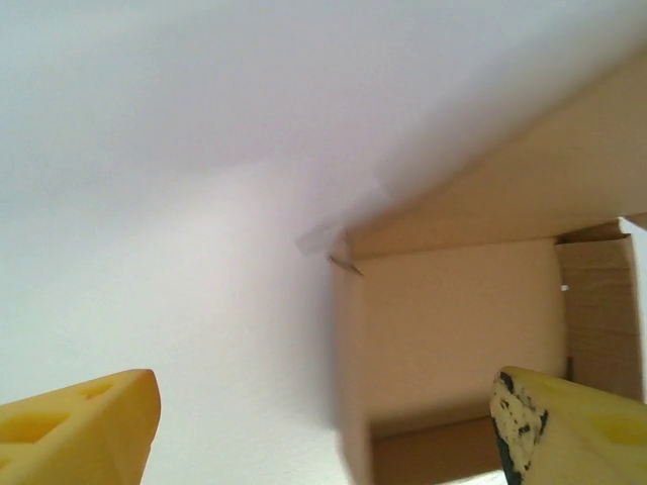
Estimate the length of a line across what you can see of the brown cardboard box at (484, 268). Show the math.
True size ≈ 15.8 cm
Endpoints: (334, 268), (634, 268)
Size in pixels = 634 - 334 = 300 px
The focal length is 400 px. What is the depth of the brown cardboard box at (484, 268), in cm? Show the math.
Depth = focal length * true size / size in pixels = 400 * 15.8 / 300 = 21.1 cm
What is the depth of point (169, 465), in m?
0.201
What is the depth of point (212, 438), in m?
0.205
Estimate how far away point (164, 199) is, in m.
0.213
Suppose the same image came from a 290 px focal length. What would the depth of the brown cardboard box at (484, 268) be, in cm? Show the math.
Depth = focal length * true size / size in pixels = 290 * 15.8 / 300 = 15.3 cm
